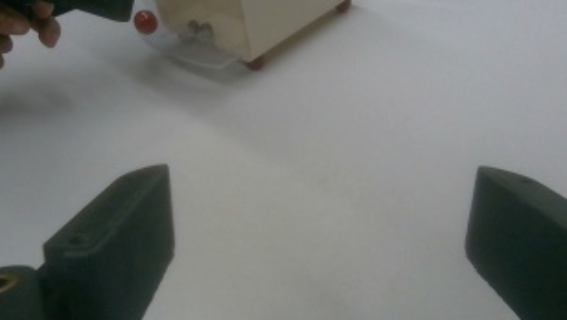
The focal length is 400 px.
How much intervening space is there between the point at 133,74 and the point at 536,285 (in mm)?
346

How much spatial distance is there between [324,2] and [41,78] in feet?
0.88

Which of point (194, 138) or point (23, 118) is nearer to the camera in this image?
point (194, 138)

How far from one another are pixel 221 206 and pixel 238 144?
5.4 centimetres

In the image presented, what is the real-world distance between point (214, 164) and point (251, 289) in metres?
0.09

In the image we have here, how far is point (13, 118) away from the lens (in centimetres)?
32.5

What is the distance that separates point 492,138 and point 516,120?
2.5cm

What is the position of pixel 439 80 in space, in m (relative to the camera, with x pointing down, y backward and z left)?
(-0.058, -0.290, -0.113)

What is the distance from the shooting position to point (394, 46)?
0.33 m

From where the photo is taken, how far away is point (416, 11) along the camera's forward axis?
1.218ft

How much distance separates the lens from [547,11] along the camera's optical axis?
0.34m

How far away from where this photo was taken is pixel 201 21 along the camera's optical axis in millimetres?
306

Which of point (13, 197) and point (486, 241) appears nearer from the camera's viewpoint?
point (486, 241)

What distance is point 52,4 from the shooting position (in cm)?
30.0

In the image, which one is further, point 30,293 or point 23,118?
point 23,118

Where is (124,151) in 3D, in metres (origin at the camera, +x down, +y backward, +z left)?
(-0.006, -0.276, 0.110)

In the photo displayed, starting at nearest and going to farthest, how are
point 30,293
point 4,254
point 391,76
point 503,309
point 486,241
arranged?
point 30,293 < point 486,241 < point 503,309 < point 4,254 < point 391,76

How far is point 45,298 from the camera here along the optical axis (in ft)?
0.21

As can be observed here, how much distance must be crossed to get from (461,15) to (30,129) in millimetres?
374

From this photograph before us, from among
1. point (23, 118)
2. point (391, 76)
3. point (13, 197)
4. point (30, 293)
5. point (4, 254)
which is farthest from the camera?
point (23, 118)

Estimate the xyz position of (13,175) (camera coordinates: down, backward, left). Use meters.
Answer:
(0.011, -0.273, 0.185)

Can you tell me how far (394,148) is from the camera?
245mm

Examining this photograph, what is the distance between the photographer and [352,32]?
35.8 cm
